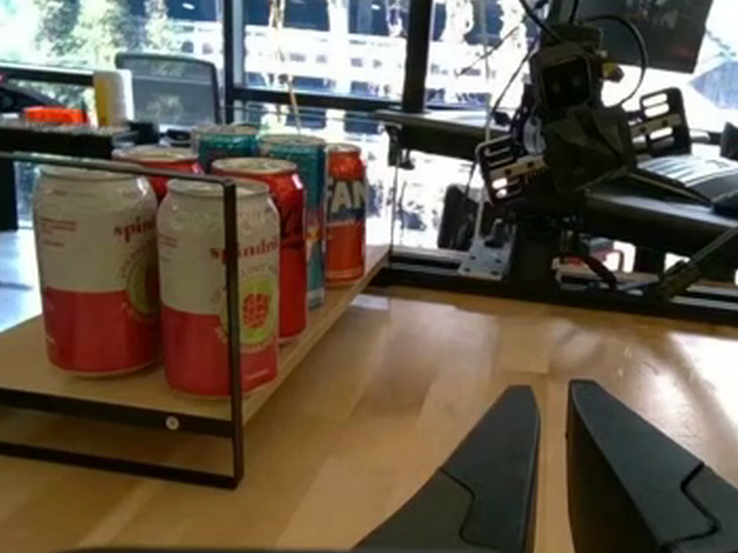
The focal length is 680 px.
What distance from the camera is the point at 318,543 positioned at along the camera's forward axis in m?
0.36

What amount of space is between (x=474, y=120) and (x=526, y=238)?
51.8 cm

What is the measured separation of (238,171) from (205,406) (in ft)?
0.46

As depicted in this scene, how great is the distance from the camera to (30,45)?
3425 millimetres

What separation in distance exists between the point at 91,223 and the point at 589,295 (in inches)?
20.27

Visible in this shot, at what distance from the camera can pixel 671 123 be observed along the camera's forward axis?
1.824 feet

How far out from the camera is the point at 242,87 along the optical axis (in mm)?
3454

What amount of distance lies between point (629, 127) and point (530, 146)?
0.09 meters

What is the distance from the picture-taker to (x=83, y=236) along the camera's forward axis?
1.307 feet

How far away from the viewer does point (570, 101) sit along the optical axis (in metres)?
0.57

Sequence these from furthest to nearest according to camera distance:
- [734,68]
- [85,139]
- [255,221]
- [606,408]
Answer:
[734,68] → [85,139] → [255,221] → [606,408]

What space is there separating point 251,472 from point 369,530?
0.09 metres

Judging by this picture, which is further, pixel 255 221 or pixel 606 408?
pixel 255 221

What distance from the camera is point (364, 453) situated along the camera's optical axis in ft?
1.47

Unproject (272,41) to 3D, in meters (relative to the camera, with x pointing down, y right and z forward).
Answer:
(-1.129, -0.447, 3.396)

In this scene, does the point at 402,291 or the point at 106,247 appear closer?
the point at 106,247

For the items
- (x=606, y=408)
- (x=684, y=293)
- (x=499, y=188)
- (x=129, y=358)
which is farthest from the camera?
(x=684, y=293)

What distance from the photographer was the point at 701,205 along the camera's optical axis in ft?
3.28

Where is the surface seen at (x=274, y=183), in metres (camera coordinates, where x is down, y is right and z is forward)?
(-0.056, -0.055, 0.427)

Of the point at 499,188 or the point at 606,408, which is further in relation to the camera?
the point at 499,188

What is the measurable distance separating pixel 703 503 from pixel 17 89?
9.477 ft

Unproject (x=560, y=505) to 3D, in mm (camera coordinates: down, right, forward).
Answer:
(138, 115, 393)

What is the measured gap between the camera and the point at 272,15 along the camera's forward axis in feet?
10.97
